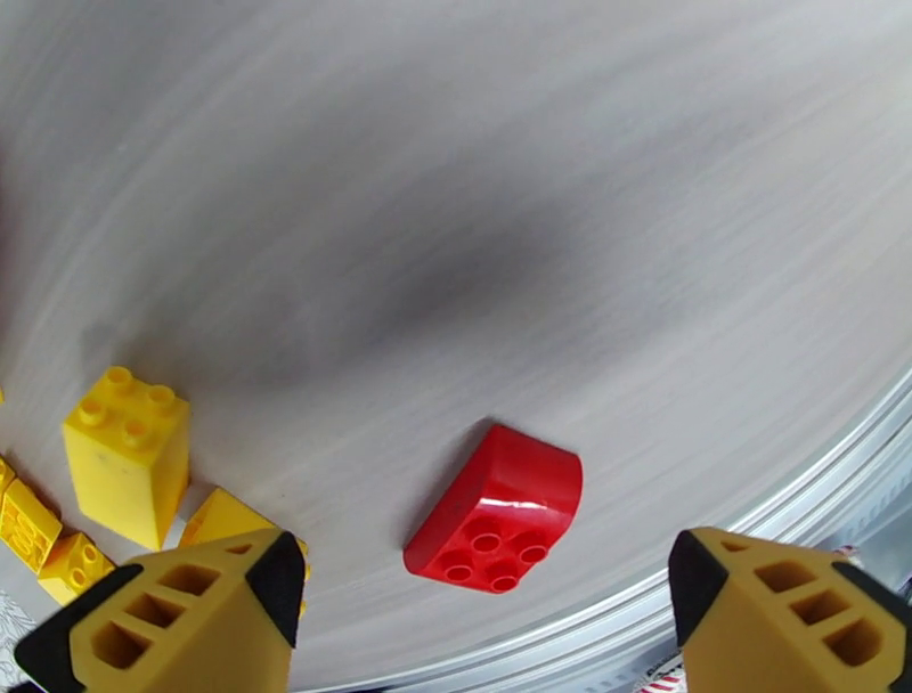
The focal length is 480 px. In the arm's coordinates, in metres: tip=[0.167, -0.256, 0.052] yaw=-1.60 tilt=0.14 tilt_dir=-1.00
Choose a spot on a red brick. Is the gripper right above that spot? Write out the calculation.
Red brick: pixel (497, 523)
Going straight down, the gripper lands at: (458, 440)
Error right in the image ≈ 0.008 m
Error up in the image ≈ -0.017 m
Image right, in the arm's axes = (cos(yaw), sin(yaw)) = (cos(-1.60), sin(-1.60)) = (-0.029, -1.000)
Image up, in the arm's axes = (-sin(yaw), cos(yaw)) = (1.000, -0.029)
Move = error right × image right + error up × image up = 0.008 × (-0.029, -1.000) + (-0.017) × (1.000, -0.029) = (-0.017, -0.008) m
Target = tip + move = (0.167, -0.256) + (-0.017, -0.008) = (0.150, -0.264) m
Distance to move = √((-0.017)² + (-0.008)²) = 0.019 m
Lined up (within 0.02 m)? 0.019 < 0.02, so yes
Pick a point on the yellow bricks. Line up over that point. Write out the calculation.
Yellow bricks: pixel (125, 469)
Going straight down, the gripper lands at: (458, 440)
Error right in the image ≈ -0.088 m
Error up in the image ≈ 0.012 m (measured parallel to the ground, though from here the point appears below the landing spot)
Image right, in the arm's axes = (cos(yaw), sin(yaw)) = (cos(-1.60), sin(-1.60)) = (-0.029, -1.000)
Image up, in the arm's axes = (-sin(yaw), cos(yaw)) = (1.000, -0.029)
Move = error right × image right + error up × image up = -0.088 × (-0.029, -1.000) + 0.012 × (1.000, -0.029) = (0.015, 0.088) m
Target = tip + move = (0.167, -0.256) + (0.015, 0.088) = (0.182, -0.168) m
Distance to move = √(0.015² + 0.088²) = 0.089 m
Already lined up (within 0.02 m)? 0.089 ≥ 0.02, so no
